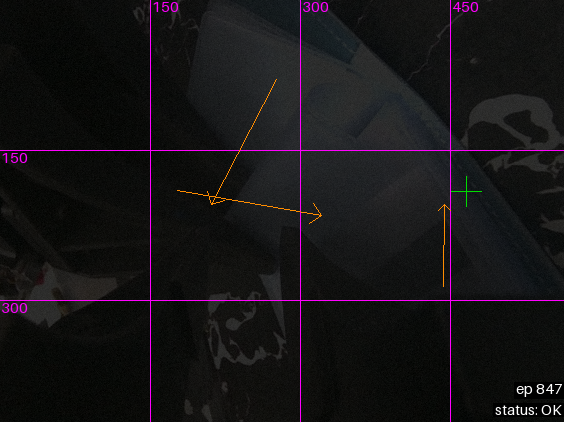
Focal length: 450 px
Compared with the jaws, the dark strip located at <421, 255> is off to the right.
